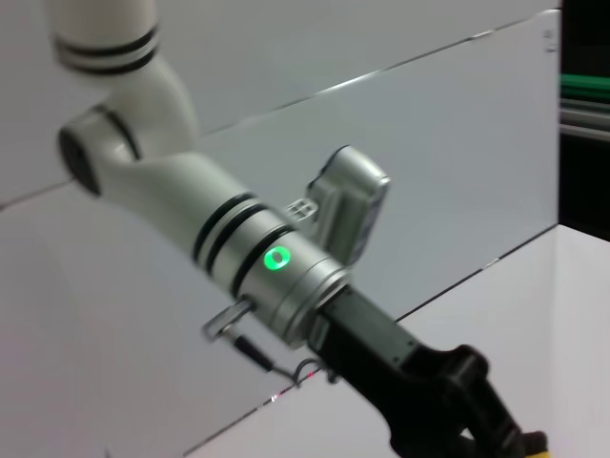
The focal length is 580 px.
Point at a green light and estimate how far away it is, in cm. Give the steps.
Pixel: (278, 257)
Opposite edges: (267, 267), (286, 248)
Apparent size = √((286 − 267)² + (267 − 248)²) = 27 px
Real size ≈ 1.1 cm
Depth = focal length × real size / apparent size = 580 × 1.1 / 27 = 23.6 cm
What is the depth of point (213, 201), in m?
0.25
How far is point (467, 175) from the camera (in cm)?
86.0
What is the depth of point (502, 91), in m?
0.84
